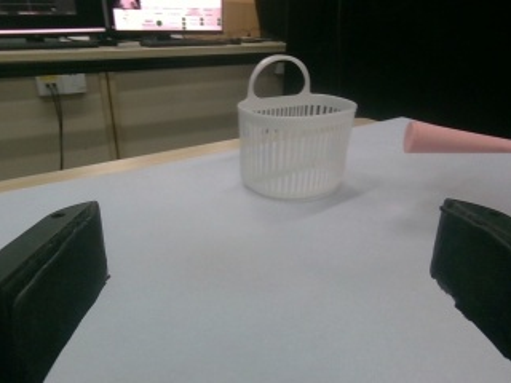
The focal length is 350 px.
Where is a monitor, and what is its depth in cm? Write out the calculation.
Location: (142, 18)
Edges: (110, 18), (221, 18)
Apparent size = 221 - 110 = 111 px
Physical size ≈ 57.2 cm
Distance from the camera = focal length · physical size / apparent size = 350 · 57.2 / 111 = 180.4 cm
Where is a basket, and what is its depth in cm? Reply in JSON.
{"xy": [296, 126], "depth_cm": 33.4}
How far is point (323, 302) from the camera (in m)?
0.243
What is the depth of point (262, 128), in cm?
34.3
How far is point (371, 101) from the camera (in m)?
1.467
